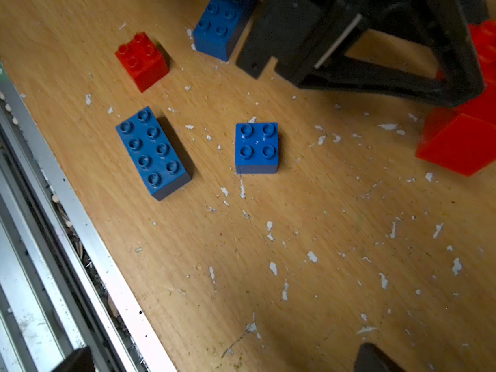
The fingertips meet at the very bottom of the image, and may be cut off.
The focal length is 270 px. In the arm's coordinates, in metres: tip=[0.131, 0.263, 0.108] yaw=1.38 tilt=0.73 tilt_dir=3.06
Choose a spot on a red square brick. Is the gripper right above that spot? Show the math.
Red square brick: at (141, 61)
Spot straight below the gripper: (233, 321)
Offset right in the picture: about -0.074 m
Offset up in the picture: about 0.190 m
Picture right, in the arm's axes = (cos(yaw), sin(yaw)) = (cos(1.38), sin(1.38)) = (0.190, 0.982)
Picture up, in the arm's axes = (-sin(yaw), cos(yaw)) = (-0.982, 0.190)
Move = offset right * picture right + offset up * picture up = -0.074 * (0.190, 0.982) + 0.190 * (-0.982, 0.190) = (-0.201, -0.037) m
Target = tip + move = (0.131, 0.263) + (-0.201, -0.037) = (-0.070, 0.226) m
Length of the move = sqrt((-0.201)^2 + (-0.037)^2) = 0.204 m
Lined up (within 0.02 m)? 0.204 >= 0.02, so no
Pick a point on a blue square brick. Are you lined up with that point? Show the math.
Blue square brick: at (257, 148)
Spot straight below the gripper: (233, 321)
Offset right in the picture: about 0.020 m
Offset up in the picture: about 0.114 m
Picture right, in the arm's axes = (cos(yaw), sin(yaw)) = (cos(1.38), sin(1.38)) = (0.190, 0.982)
Picture up, in the arm's axes = (-sin(yaw), cos(yaw)) = (-0.982, 0.190)
Move = offset right * picture right + offset up * picture up = 0.020 * (0.190, 0.982) + 0.114 * (-0.982, 0.190) = (-0.108, 0.041) m
Target = tip + move = (0.131, 0.263) + (-0.108, 0.041) = (0.023, 0.304) m
Length of the move = sqrt((-0.108)^2 + 0.041^2) = 0.116 m
Lined up (within 0.02 m)? 0.116 >= 0.02, so no
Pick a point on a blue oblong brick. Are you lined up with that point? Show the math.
Blue oblong brick: at (152, 152)
Spot straight below the gripper: (233, 321)
Offset right in the picture: about -0.061 m
Offset up in the picture: about 0.114 m
Picture right, in the arm's axes = (cos(yaw), sin(yaw)) = (cos(1.38), sin(1.38)) = (0.190, 0.982)
Picture up, in the arm's axes = (-sin(yaw), cos(yaw)) = (-0.982, 0.190)
Move = offset right * picture right + offset up * picture up = -0.061 * (0.190, 0.982) + 0.114 * (-0.982, 0.190) = (-0.124, -0.038) m
Target = tip + move = (0.131, 0.263) + (-0.124, -0.038) = (0.007, 0.225) m
Length of the move = sqrt((-0.124)^2 + (-0.038)^2) = 0.130 m
Lined up (within 0.02 m)? 0.130 >= 0.02, so no
